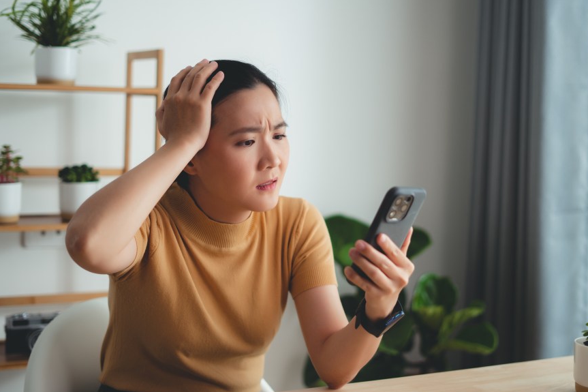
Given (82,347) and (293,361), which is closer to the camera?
(82,347)

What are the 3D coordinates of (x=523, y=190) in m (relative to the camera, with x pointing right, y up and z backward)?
(0.87, 0.02, -2.57)

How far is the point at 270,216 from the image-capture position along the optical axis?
135cm

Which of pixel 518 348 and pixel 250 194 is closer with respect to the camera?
pixel 250 194

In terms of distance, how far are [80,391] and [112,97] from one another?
4.65 ft

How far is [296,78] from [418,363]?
122 cm

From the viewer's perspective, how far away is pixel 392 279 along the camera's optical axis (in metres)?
1.00

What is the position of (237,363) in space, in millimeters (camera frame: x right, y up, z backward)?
(-105, -309, -1265)

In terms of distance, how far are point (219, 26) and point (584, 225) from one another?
151 cm

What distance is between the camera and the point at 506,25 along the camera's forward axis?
8.78 feet

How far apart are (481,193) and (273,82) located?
1.74m

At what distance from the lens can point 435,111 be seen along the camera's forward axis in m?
2.96

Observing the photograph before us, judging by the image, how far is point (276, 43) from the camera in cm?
268

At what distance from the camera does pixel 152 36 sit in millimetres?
2514

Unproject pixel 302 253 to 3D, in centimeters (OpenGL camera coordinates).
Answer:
(2, -11, -132)

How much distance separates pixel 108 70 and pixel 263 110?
1.43 meters

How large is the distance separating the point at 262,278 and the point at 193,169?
239 mm

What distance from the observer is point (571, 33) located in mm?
2372

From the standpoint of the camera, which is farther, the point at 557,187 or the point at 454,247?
the point at 454,247

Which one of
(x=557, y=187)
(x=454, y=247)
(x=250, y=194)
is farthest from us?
(x=454, y=247)

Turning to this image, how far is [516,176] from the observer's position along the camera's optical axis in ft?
8.69

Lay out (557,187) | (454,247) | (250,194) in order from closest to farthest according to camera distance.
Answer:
(250,194)
(557,187)
(454,247)

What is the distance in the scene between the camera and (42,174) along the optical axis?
239 centimetres
